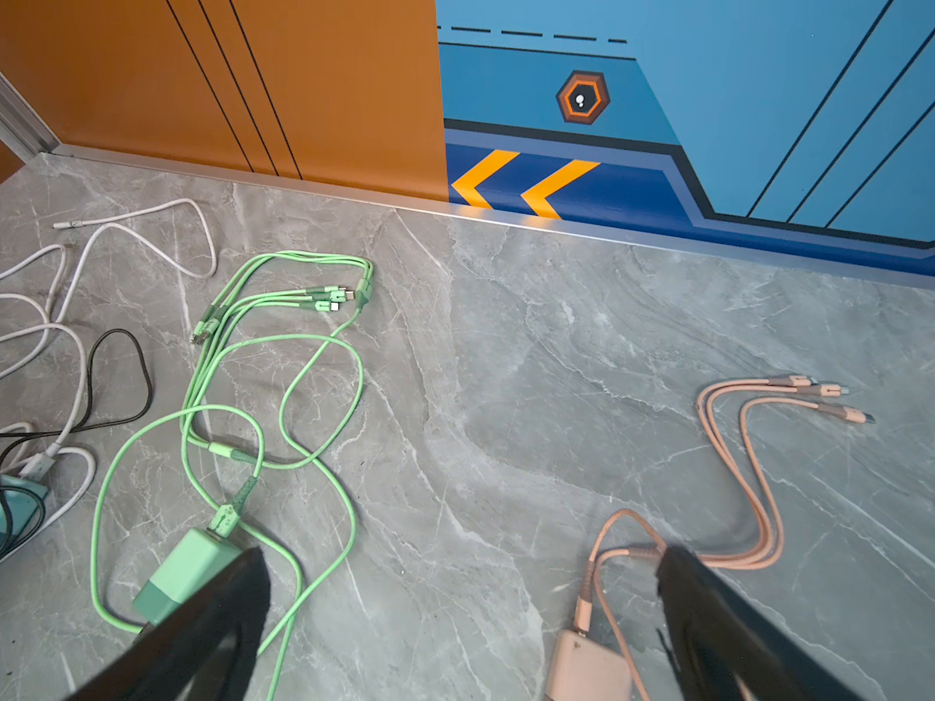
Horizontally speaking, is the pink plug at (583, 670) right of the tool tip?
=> Yes
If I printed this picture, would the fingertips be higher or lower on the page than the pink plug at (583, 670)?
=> Higher
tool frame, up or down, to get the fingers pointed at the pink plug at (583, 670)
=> Down
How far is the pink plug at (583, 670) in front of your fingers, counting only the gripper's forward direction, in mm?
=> 57 millimetres
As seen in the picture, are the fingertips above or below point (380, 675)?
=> Above
